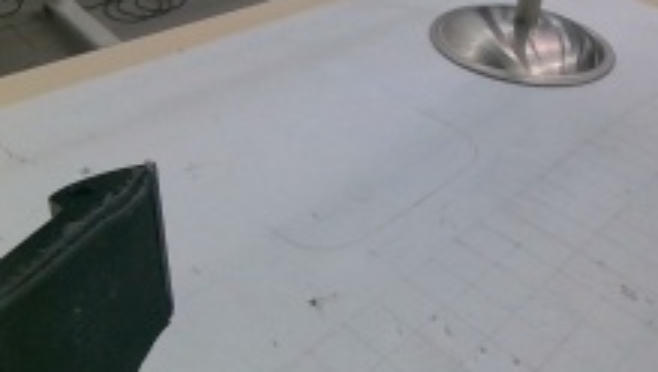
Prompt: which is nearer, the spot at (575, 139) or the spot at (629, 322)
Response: the spot at (629, 322)

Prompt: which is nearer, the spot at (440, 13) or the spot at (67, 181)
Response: the spot at (67, 181)

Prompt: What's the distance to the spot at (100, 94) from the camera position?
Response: 430 mm

